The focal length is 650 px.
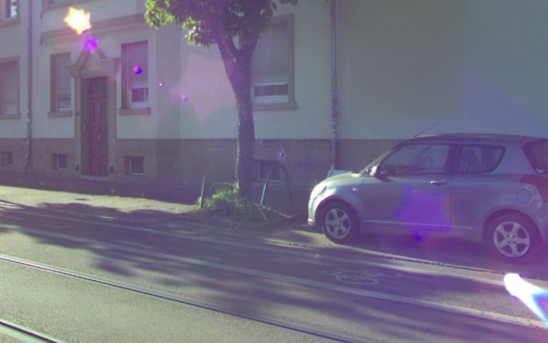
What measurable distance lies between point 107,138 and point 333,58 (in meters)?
7.87

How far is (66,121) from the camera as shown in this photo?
1897cm

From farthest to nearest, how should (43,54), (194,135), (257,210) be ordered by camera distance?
(43,54)
(194,135)
(257,210)

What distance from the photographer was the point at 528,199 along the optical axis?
312 inches

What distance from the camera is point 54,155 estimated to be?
1936 centimetres

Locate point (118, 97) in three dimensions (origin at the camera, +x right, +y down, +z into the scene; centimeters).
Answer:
(-426, -196, 1747)

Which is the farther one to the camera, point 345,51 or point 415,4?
point 345,51

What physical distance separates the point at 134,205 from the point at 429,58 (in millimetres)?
7040

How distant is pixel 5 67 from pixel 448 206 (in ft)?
58.5

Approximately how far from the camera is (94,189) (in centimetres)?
1730

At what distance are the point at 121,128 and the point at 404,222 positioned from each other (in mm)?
10534

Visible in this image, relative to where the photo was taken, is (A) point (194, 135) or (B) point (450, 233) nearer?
(B) point (450, 233)

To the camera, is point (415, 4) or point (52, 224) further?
point (415, 4)

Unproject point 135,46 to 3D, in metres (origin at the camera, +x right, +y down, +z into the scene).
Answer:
(-3.69, -3.22, 16.93)

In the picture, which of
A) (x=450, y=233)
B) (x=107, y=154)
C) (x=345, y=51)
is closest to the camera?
(x=450, y=233)

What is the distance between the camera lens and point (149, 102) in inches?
655

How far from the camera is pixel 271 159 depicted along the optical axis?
14.6 metres

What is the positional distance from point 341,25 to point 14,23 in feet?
43.7

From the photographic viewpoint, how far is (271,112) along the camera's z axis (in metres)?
14.6

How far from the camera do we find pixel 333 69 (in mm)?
13433

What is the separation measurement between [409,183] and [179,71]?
9.04m

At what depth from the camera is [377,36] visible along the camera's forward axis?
13.1 metres

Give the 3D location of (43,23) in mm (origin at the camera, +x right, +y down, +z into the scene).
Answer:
(-7060, -4377, 19305)
